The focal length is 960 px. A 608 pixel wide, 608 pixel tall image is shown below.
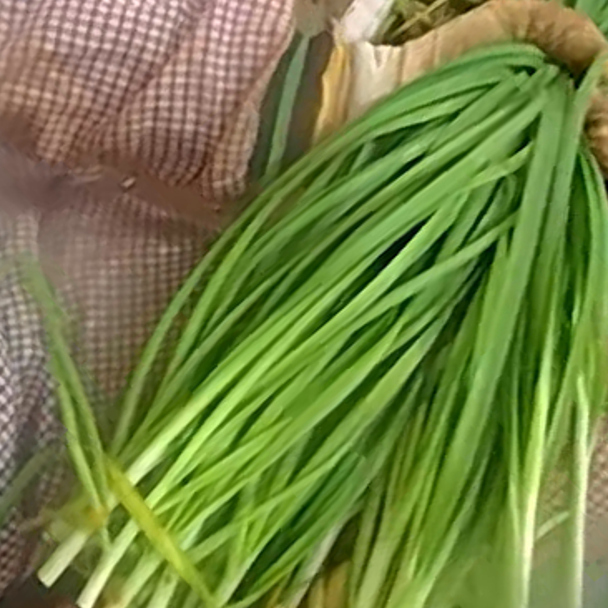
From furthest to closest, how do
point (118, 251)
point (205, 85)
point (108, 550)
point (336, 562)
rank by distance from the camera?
point (118, 251) → point (205, 85) → point (336, 562) → point (108, 550)

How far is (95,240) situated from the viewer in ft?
1.512

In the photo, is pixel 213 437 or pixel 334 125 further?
pixel 334 125

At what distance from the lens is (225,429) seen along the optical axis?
1.115 feet

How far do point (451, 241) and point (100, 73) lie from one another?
16.4 cm

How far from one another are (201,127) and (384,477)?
0.551 feet

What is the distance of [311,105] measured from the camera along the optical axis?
42.3cm

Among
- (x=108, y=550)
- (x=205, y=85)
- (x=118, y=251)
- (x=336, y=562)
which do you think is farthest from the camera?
(x=118, y=251)

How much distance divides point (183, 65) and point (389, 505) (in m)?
0.199

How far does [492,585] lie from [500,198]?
14.4 centimetres

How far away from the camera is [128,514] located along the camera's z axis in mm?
320

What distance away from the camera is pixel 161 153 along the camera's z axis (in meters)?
0.426

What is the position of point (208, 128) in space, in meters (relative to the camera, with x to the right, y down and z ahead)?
(-0.041, -0.075, 0.410)

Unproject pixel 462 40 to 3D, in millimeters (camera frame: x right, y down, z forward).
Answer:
(68, -115, 429)

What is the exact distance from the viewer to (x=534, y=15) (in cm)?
43.3

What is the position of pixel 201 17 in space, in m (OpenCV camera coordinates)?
(-0.044, -0.122, 0.406)

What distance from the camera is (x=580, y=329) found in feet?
1.236

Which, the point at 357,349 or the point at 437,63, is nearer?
the point at 357,349

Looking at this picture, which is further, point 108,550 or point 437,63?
point 437,63

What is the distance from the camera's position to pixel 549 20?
0.432 m

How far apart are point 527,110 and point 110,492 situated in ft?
0.728

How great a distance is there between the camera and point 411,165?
38.8 cm

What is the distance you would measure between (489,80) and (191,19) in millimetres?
128
